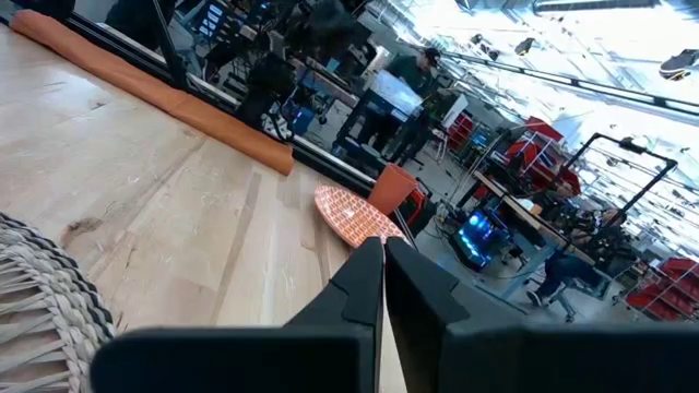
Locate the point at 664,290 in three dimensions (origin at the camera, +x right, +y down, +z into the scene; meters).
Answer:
(2.838, 0.839, 3.114)

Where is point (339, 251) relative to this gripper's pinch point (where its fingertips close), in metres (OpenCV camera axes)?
(-0.022, 0.061, 0.406)

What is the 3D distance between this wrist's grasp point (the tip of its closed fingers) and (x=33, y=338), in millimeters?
224

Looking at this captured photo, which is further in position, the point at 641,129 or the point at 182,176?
the point at 641,129

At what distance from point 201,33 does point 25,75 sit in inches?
80.43

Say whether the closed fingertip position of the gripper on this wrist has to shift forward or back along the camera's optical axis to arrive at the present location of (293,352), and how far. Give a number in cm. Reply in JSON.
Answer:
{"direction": "back", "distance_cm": 7.6}

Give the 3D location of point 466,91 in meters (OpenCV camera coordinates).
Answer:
(1.615, -1.425, 4.723)

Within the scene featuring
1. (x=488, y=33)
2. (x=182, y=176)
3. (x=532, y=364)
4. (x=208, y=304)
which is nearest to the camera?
(x=532, y=364)

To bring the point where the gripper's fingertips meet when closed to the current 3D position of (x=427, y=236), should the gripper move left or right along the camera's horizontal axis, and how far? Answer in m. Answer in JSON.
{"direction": "right", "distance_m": 0.829}

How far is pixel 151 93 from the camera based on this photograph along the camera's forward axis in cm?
57.4

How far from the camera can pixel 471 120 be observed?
4298 mm

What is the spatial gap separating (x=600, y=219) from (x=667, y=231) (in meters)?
0.554

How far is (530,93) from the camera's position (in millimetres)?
4593

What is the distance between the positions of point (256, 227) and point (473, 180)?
4.009 m

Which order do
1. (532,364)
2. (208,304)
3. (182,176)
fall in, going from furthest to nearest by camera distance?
(182,176), (208,304), (532,364)

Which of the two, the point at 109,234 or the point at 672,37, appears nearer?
the point at 109,234

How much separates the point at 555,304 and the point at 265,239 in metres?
3.847

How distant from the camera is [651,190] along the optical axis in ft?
10.595

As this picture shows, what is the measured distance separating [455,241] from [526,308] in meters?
0.915

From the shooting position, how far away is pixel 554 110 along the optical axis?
438.4 cm

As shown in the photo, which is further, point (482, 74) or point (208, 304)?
point (482, 74)

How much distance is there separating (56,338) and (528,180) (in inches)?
162.47

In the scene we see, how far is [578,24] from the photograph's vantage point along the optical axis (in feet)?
13.347

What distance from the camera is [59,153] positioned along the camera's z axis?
350 mm

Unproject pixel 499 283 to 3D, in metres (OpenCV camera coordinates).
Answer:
(1.482, 0.837, 3.402)

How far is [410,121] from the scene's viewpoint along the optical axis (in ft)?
12.018

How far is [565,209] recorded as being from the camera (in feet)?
11.065
